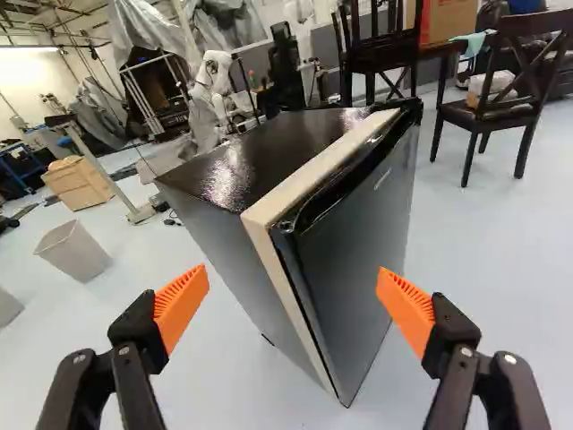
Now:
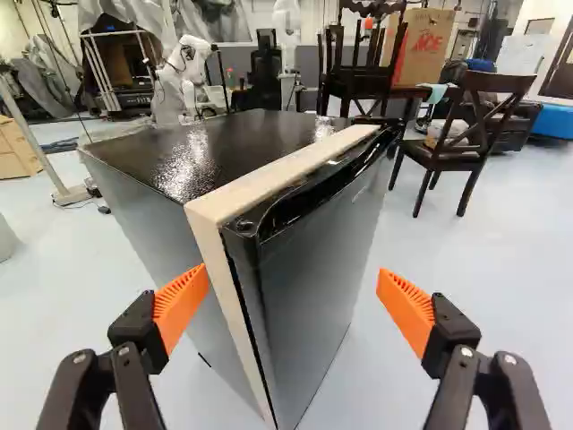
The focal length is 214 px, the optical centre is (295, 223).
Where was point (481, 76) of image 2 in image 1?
[519, 20]
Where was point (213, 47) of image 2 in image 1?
[233, 56]
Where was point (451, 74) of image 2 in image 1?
[491, 17]
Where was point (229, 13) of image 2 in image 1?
[242, 16]
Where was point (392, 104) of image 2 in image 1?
[424, 66]
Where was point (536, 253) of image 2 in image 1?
out of view
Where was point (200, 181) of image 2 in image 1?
[246, 192]
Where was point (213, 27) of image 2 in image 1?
[229, 33]
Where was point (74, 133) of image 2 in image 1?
[132, 159]
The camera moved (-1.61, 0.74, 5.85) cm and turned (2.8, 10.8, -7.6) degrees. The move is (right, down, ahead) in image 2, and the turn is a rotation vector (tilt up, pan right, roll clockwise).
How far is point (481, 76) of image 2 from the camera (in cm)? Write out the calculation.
Match in image 1: (519, 20)
Lens distortion: too large to triangulate
Depth ≈ 104.1 cm
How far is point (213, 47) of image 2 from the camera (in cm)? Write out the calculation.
Match in image 1: (233, 56)
Lens distortion: small
Corrected for the turn = (233, 56) rotated by (-2.8, -10.8, 7.6) degrees = (213, 53)
Shift in y = 53 − 47 = 6 px, too small to triangulate
Depth ≈ 184.6 cm
